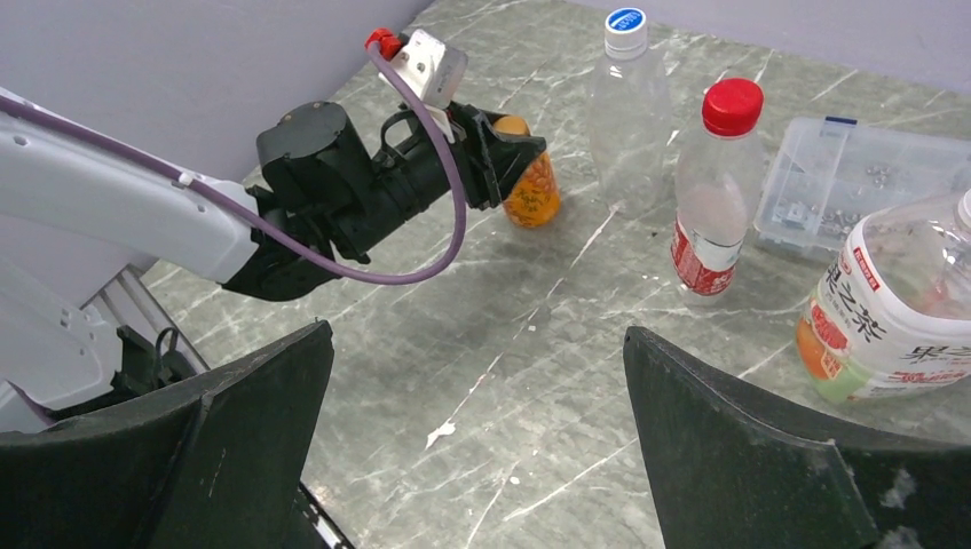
[request] open gripper how much for the red cap at 733,97 (centimetres)? Reply in plain English.
[reply] I'd estimate 3.1 cm.
[request] Need depth of the bottle at 884,323 from the camera. Give it in centimetres. Reply in plain English.
[reply] It's roughly 27.6 cm from the lens.
